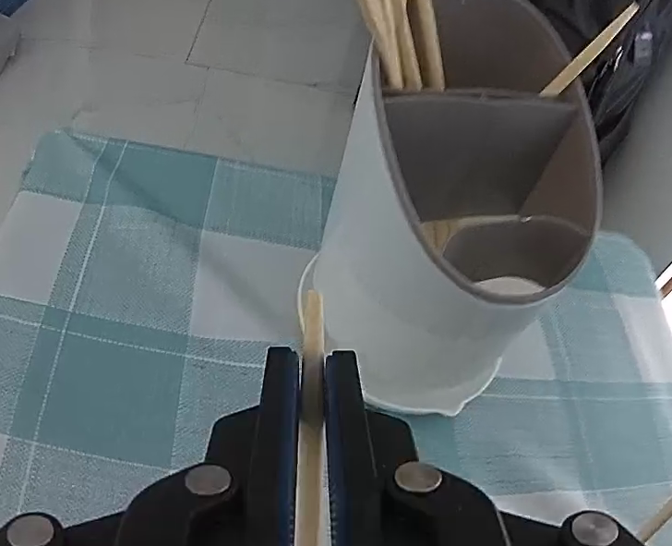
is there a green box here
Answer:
no
What's the camera's distance to the utensil holder @ [455, 246] (cm)? Roughly is fine. Leave out the unit.
Answer:
21
Estimate how far from the lens point [57, 218] is. I need it in cm. Roughly is fine. Leave out the unit.
Answer:
29
